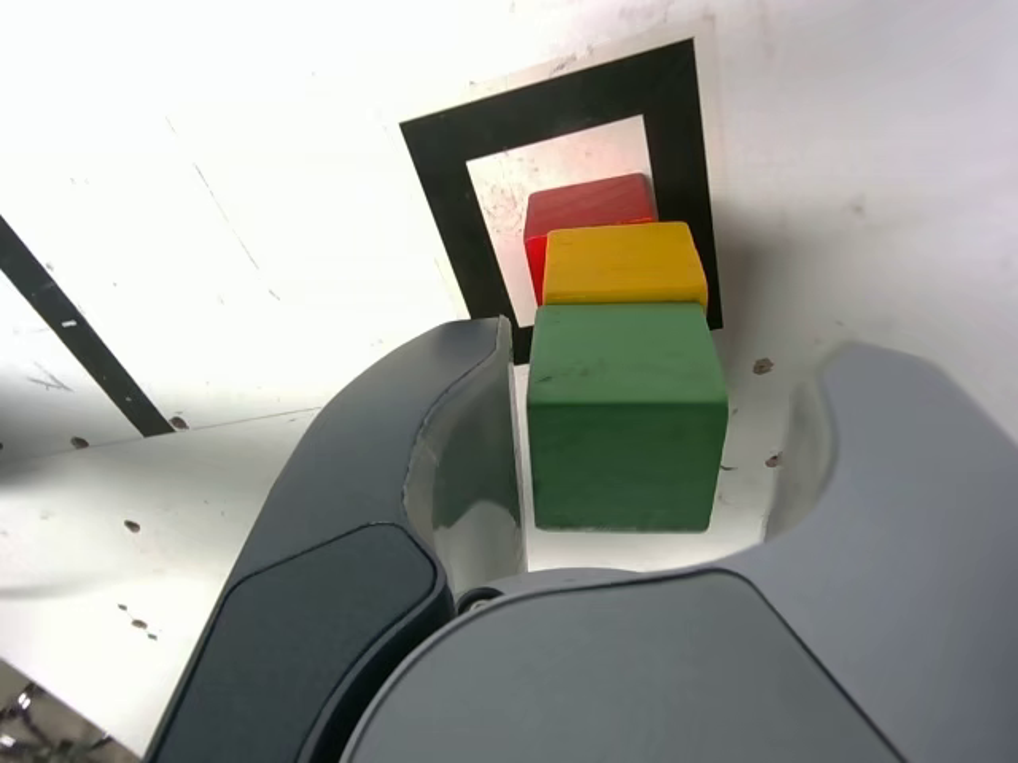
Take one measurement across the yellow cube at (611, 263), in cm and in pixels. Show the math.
True size ≈ 4.0 cm
Endpoints: (545, 262), (701, 265)
Size in the image = √((701 − 545)² + (265 − 262)²) = 156 px
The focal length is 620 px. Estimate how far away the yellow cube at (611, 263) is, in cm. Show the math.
Depth = focal length × true size / size in the image = 620 × 4.0 / 156 = 15.9 cm
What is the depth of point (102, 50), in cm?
20.5
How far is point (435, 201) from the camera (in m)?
0.226
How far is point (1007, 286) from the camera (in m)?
0.225
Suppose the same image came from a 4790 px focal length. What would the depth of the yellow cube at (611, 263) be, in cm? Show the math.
Depth = focal length × true size / size in the image = 4790 × 4.0 / 156 = 122.8 cm
